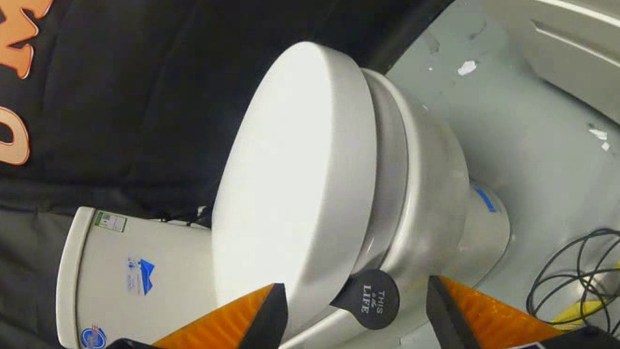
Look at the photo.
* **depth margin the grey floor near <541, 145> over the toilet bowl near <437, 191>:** 231 mm.
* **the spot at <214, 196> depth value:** 1350 mm.
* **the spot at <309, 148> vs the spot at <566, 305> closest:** The spot at <309, 148>.
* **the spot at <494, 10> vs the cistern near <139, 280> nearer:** The spot at <494, 10>.
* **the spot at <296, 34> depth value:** 895 mm.
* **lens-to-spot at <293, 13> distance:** 833 mm.
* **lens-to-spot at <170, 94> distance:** 928 mm.
